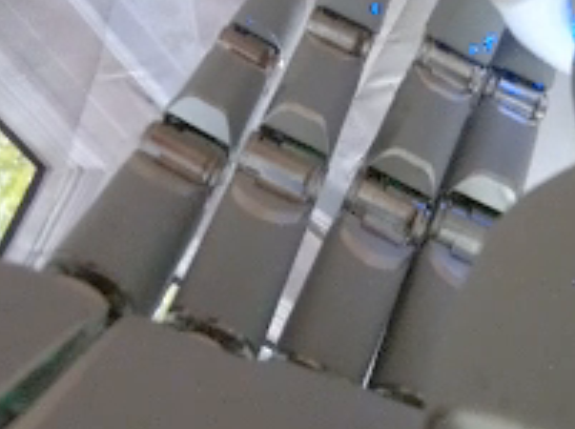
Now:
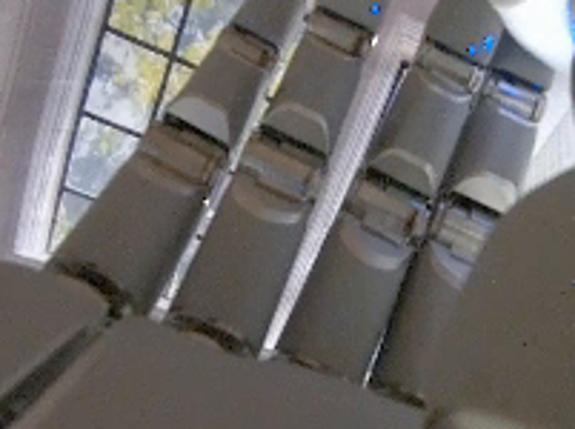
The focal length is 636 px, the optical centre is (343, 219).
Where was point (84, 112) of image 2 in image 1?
out of view
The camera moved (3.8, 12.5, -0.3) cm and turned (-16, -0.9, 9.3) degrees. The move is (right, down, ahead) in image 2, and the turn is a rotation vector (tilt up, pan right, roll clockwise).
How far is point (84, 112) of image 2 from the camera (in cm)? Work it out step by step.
In image 1: out of view, so can't triangulate
Depth by eye: about 52.0 cm
